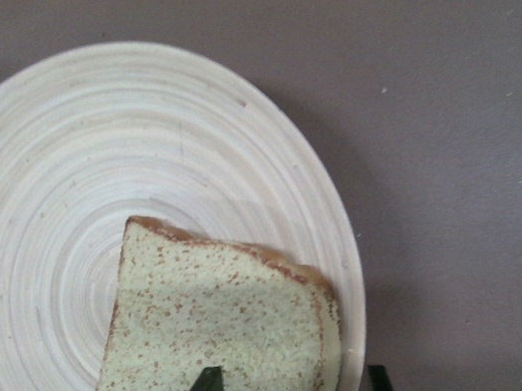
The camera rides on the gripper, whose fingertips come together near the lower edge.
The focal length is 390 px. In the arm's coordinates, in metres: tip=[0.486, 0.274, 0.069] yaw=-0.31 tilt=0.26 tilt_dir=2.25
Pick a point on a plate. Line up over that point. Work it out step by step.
Plate: pixel (114, 130)
Where the gripper would land: (309, 364)
Offset right in the picture ≈ -0.126 m
Offset up in the picture ≈ 0.131 m
Picture right, in the arm's axes = (cos(yaw), sin(yaw)) = (cos(-0.31), sin(-0.31)) = (0.952, -0.305)
Picture up, in the arm's axes = (-sin(yaw), cos(yaw)) = (0.305, 0.952)
Move = offset right * picture right + offset up * picture up = -0.126 * (0.952, -0.305) + 0.131 * (0.305, 0.952) = (-0.080, 0.163) m
Target = tip + move = (0.486, 0.274) + (-0.080, 0.163) = (0.406, 0.437) m
Distance to move = sqrt((-0.080)^2 + 0.163^2) = 0.182 m
Lined up already (within 0.02 m)? 0.182 >= 0.02, so no
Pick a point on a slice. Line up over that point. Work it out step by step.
Slice: pixel (202, 303)
Where the gripper would land: (309, 364)
Offset right in the picture ≈ -0.062 m
Offset up in the picture ≈ 0.027 m
Picture right, in the arm's axes = (cos(yaw), sin(yaw)) = (cos(-0.31), sin(-0.31)) = (0.952, -0.305)
Picture up, in the arm's axes = (-sin(yaw), cos(yaw)) = (0.305, 0.952)
Move = offset right * picture right + offset up * picture up = -0.062 * (0.952, -0.305) + 0.027 * (0.305, 0.952) = (-0.051, 0.045) m
Target = tip + move = (0.486, 0.274) + (-0.051, 0.045) = (0.435, 0.319) m
Distance to move = sqrt((-0.051)^2 + 0.045^2) = 0.068 m
Lined up already (within 0.02 m)? 0.068 >= 0.02, so no
